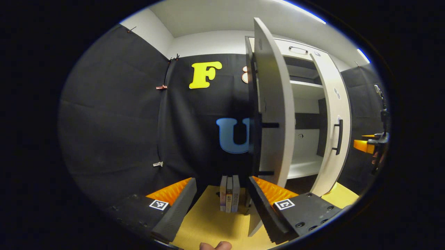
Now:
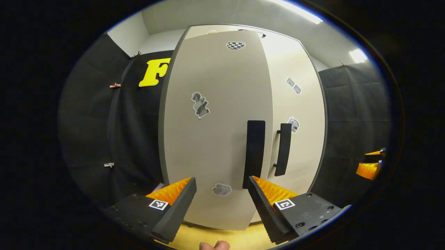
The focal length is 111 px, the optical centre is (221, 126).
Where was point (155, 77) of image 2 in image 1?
[205, 80]
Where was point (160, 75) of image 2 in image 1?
[210, 78]
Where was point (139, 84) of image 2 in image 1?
[190, 86]
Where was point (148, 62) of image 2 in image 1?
[193, 65]
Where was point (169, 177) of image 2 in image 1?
[263, 163]
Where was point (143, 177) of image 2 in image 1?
[194, 174]
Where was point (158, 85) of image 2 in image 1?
[210, 87]
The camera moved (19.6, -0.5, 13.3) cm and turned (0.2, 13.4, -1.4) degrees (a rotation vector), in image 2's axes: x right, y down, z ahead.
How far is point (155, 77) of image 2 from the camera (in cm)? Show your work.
In image 1: (205, 80)
Lens distortion: too large to triangulate
Estimated depth ≈ 68.5 cm
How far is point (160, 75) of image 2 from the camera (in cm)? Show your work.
In image 1: (210, 78)
Lens distortion: too large to triangulate
Estimated depth ≈ 69.6 cm
